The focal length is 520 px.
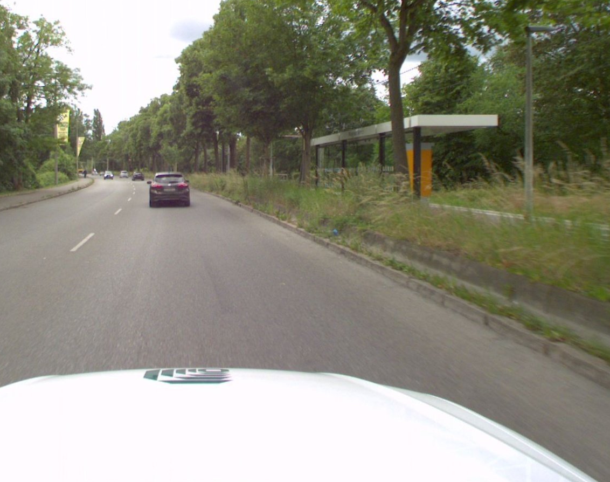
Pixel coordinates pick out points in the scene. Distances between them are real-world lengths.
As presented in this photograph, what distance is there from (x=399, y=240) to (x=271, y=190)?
1046 cm

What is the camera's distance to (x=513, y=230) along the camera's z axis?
6883mm

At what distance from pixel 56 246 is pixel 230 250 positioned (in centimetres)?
361

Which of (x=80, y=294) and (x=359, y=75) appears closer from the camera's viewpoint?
(x=80, y=294)

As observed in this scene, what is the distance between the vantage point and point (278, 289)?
693cm

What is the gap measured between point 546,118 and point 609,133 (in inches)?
108

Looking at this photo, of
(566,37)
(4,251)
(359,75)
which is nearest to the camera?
(4,251)

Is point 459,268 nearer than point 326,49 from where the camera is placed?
Yes

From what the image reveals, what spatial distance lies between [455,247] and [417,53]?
4600mm

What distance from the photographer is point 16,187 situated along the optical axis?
34506 millimetres

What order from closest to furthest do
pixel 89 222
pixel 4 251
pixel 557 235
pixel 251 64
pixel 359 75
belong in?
pixel 557 235
pixel 4 251
pixel 89 222
pixel 359 75
pixel 251 64

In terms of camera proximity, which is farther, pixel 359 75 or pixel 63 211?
pixel 63 211

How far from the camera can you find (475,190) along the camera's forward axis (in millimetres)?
33747

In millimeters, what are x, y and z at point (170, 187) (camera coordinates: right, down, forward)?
(-5604, -2089, 20868)

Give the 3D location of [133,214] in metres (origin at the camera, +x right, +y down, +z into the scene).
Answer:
(-6.09, -0.86, 17.72)

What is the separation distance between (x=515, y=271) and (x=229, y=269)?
3.80 m

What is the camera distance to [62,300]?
5.92m

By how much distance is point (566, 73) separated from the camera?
26743 mm

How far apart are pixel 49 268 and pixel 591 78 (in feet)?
89.3

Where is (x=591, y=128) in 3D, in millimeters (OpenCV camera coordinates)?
(13247, -5554, 28735)

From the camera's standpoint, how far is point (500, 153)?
43249 mm

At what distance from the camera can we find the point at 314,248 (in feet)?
34.1

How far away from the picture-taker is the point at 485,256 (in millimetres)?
6927
